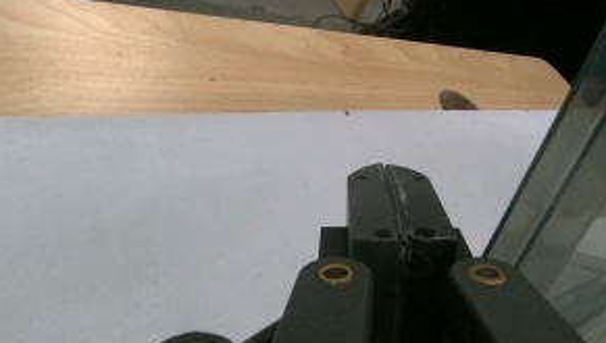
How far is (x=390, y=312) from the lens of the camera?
8.3 centimetres

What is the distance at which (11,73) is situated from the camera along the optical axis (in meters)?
0.20

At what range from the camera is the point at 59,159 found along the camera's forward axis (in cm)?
16.5

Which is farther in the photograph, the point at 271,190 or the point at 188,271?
the point at 271,190

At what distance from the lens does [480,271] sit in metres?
0.07

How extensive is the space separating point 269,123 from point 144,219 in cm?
8.1

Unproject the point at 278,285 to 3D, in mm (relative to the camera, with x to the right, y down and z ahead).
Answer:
(-9, 43, 168)

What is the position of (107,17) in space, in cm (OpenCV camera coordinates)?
(-10.3, -8.1, 25.0)

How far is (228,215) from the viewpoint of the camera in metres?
0.18

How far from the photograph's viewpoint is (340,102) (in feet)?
0.97

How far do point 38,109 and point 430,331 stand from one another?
185 millimetres

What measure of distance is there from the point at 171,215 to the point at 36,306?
5.2 centimetres

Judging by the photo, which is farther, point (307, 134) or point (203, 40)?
point (203, 40)

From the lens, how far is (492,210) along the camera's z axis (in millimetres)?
254

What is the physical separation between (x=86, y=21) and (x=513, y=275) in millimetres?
241

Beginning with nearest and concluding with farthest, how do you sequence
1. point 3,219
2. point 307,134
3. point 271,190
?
point 3,219, point 271,190, point 307,134

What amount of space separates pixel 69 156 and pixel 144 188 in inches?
1.08

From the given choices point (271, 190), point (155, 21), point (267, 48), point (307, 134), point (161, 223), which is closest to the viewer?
point (161, 223)

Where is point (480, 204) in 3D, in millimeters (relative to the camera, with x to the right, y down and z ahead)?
(103, 19, 254)

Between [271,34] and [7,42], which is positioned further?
[271,34]

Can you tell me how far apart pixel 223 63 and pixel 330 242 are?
196 mm

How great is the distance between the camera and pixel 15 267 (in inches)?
5.38

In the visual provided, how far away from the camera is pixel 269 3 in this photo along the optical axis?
1.67 meters
